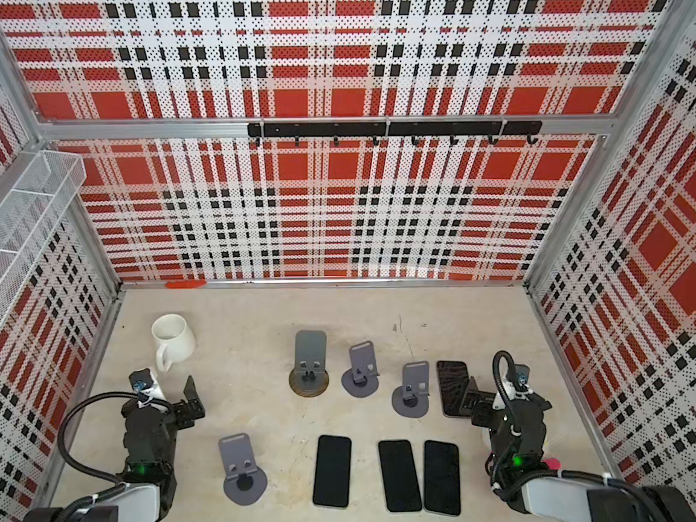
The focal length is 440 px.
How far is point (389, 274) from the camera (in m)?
1.275
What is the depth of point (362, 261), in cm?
126.1
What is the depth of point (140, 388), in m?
0.741
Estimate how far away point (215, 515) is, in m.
0.841
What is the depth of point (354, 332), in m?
1.126
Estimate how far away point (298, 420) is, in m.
0.971
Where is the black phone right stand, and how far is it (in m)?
(441, 471), 0.889 m
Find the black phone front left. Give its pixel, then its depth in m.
(331, 483), 0.876 m
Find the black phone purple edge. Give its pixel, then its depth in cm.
(401, 483), 87.5 cm
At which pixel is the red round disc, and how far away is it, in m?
(177, 284), 1.298 m
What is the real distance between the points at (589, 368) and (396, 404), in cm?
47.1
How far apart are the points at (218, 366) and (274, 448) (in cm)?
25.9
